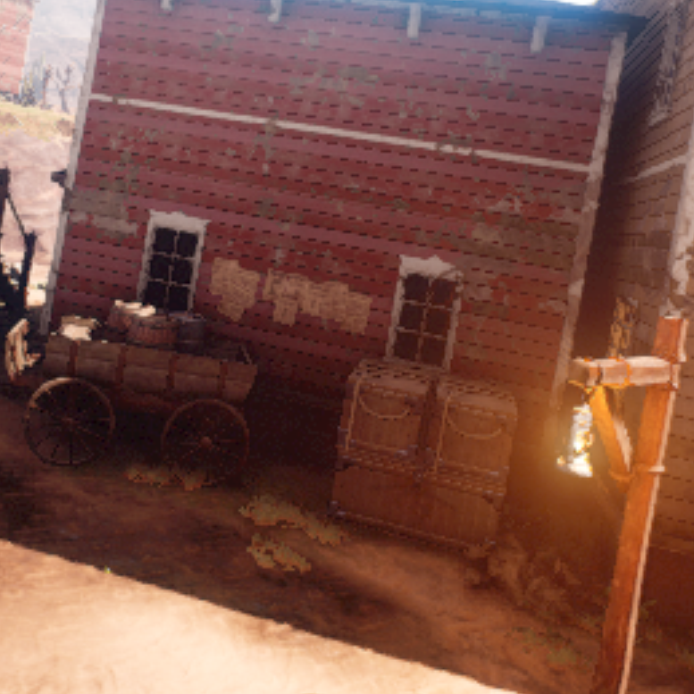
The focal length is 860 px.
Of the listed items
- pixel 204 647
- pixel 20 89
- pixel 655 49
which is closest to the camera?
pixel 204 647

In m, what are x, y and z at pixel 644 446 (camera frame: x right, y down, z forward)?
(2.18, 0.67, 7.02)

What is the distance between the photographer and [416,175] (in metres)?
12.7

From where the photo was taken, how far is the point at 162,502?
10.6 metres

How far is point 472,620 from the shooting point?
368 inches

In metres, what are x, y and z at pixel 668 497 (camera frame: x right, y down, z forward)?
(3.31, 1.46, 9.95)

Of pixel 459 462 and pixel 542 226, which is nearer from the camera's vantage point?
pixel 459 462

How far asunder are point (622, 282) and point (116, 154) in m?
7.81

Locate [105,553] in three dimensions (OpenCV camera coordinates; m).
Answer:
(-2.48, 2.02, 8.86)

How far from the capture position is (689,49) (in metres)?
10.3

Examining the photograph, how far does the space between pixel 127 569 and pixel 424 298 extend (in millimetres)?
6951

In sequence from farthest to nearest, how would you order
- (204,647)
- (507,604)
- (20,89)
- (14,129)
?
1. (20,89)
2. (14,129)
3. (507,604)
4. (204,647)

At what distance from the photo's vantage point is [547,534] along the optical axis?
12143 mm

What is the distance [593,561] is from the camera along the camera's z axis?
1174cm

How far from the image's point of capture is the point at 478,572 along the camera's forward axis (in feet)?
35.0

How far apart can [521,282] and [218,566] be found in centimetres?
609

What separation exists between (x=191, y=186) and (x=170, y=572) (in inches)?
254

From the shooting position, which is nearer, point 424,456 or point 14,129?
point 424,456

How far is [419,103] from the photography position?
41.2ft

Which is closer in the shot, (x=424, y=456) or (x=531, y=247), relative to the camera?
(x=424, y=456)

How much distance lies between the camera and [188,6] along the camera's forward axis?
41.9 feet

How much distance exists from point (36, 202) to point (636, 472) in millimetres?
32735

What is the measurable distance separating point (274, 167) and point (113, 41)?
3417 millimetres
